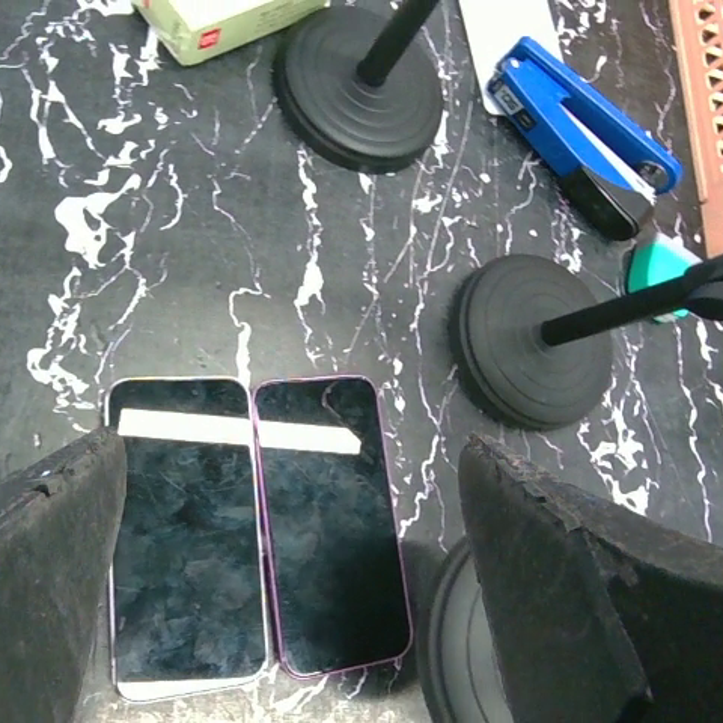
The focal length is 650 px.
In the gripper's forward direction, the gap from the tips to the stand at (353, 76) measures 0.31 m.
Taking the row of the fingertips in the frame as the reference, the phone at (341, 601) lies below it.
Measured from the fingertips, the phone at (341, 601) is 0.20 m away.
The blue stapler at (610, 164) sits 0.39 m from the gripper's fingertips.
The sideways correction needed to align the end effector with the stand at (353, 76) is 0.03 m to the right.
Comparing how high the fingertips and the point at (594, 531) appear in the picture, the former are higher.
